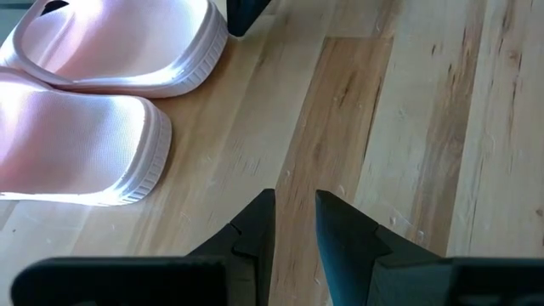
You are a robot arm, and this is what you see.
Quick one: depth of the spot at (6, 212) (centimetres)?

23.5 cm

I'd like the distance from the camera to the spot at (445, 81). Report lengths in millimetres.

147 mm

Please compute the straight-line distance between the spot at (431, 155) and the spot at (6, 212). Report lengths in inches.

12.9 in

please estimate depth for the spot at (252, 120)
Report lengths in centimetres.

18.1 cm

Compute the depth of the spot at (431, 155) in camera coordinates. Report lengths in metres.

0.137 m

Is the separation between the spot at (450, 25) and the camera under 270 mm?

yes

